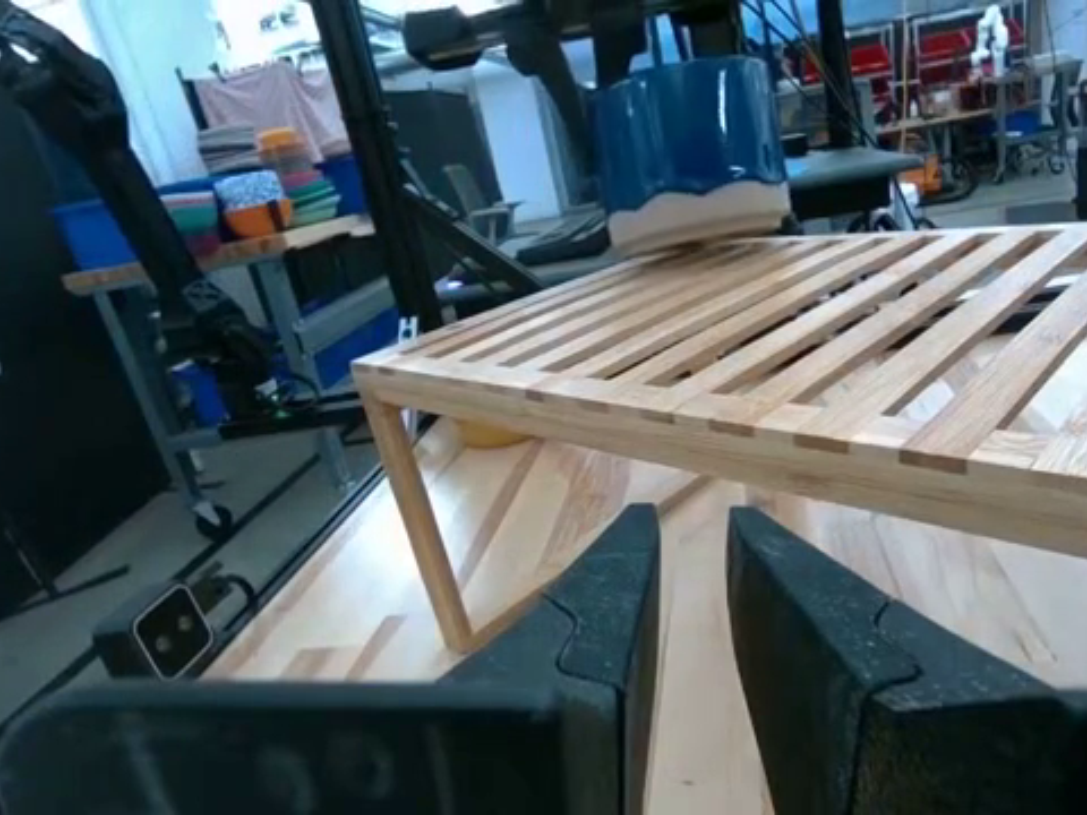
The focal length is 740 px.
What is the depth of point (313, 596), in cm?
52.9
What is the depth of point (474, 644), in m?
0.43
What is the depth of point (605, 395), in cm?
22.6
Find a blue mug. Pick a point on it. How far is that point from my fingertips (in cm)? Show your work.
Where the fingertips would meet: pixel (691, 535), depth ≈ 10.9 cm
Blue mug: pixel (682, 125), depth ≈ 37.8 cm
Forward = object depth - fingertip depth = 37.8 - 10.9 = 26.9 cm
Right of the fingertips ≈ 2.2 cm
Down from the fingertips ≈ -16.6 cm
Distance = sqrt(forward^2 + right^2 + down^2) = sqrt(26.9^2 + 2.2^2 + (-16.6)^2) = 31.7 cm
